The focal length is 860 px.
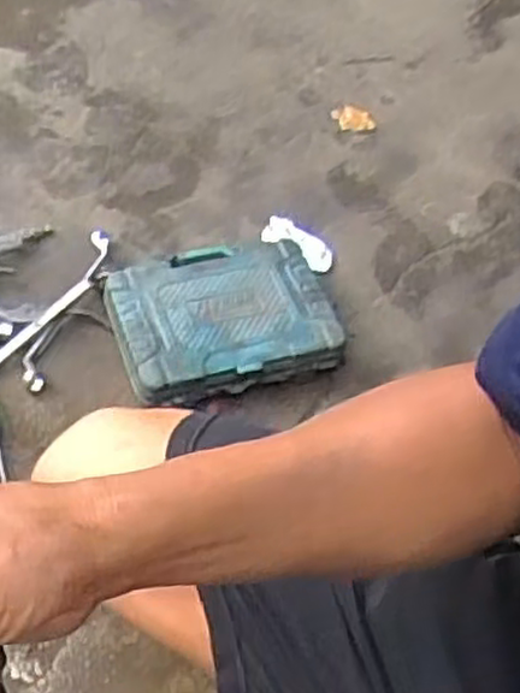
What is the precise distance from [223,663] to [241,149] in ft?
2.68

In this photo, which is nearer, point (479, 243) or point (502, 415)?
point (502, 415)

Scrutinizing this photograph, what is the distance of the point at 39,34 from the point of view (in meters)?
1.28

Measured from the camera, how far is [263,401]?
0.95m

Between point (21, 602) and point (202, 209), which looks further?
point (202, 209)

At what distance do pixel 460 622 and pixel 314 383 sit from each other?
0.51 metres

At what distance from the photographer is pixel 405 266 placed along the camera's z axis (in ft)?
3.67

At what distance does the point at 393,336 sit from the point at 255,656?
1.848ft

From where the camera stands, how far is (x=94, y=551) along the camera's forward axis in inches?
12.12

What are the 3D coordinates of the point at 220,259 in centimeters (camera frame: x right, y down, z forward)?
(-4.7, -10.2, 102.6)

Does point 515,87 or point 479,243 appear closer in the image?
point 479,243

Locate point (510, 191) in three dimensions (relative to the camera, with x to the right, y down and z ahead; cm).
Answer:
(33.6, -20.7, 122.4)

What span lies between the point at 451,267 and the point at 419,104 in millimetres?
303

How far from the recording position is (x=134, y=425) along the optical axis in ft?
1.93

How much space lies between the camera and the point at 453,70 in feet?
4.44

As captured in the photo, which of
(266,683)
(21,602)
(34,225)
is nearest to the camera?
(21,602)

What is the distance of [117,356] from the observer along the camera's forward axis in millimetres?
970

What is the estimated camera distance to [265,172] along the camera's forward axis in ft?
3.87

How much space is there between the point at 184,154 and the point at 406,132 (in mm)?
317

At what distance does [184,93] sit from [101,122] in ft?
0.43

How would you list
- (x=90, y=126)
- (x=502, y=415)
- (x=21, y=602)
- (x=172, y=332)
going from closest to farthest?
1. (x=21, y=602)
2. (x=502, y=415)
3. (x=172, y=332)
4. (x=90, y=126)

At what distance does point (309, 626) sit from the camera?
0.53 metres

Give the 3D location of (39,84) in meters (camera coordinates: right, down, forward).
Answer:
(-0.312, -0.368, 1.219)
